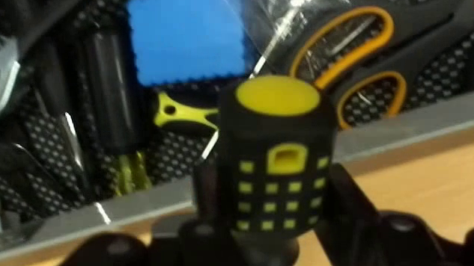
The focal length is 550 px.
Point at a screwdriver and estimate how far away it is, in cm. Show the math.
Location: (275, 162)
Endpoints: (272, 240), (280, 76)
Apparent span = √((280 − 272)² + (240 − 76)²) = 164 px
Actual span ≈ 4.6 cm
Distance = focal length × actual span ÷ apparent span = 550 × 4.6 ÷ 164 = 15.4 cm
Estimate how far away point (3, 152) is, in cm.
36.1
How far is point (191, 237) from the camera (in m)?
0.123
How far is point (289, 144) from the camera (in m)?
0.138
